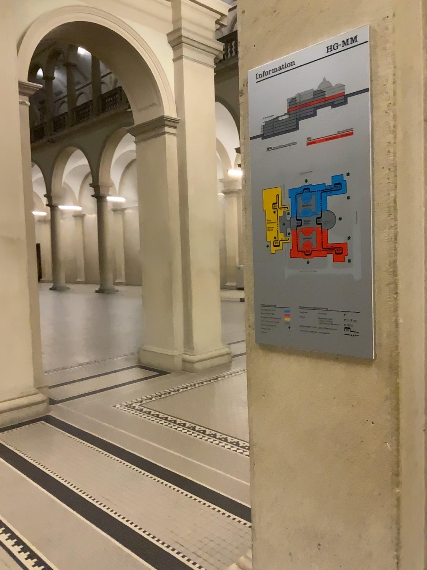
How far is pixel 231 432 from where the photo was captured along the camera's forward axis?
12.8ft

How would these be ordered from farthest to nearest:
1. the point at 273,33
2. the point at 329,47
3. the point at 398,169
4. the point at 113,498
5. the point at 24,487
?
1. the point at 24,487
2. the point at 113,498
3. the point at 273,33
4. the point at 329,47
5. the point at 398,169

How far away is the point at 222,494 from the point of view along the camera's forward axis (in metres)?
2.89

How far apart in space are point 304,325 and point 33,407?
3.75m

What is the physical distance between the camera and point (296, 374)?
1514mm

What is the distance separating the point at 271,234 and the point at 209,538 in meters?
1.75

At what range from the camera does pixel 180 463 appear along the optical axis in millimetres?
3352

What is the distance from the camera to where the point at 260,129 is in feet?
5.07

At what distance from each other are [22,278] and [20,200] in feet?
2.40

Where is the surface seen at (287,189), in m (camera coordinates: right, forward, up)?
(0.23, 1.48, 0.28)

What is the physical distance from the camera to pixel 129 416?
4.31m

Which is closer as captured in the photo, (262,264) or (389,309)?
(389,309)

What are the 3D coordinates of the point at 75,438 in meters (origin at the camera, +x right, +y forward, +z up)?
(-1.12, 3.87, -1.30)

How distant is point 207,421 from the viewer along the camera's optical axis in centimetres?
415

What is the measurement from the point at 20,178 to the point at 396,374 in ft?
13.4

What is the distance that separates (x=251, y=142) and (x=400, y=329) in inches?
30.0

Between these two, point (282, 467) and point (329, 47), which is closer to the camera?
point (329, 47)

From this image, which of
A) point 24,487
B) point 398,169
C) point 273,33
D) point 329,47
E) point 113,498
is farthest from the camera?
point 24,487

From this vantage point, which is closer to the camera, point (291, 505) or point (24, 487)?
point (291, 505)

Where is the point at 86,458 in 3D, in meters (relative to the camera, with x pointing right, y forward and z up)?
(-0.93, 3.49, -1.32)

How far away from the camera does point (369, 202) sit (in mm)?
1289

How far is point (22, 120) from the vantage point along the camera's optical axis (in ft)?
14.5

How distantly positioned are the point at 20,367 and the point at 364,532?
12.6ft
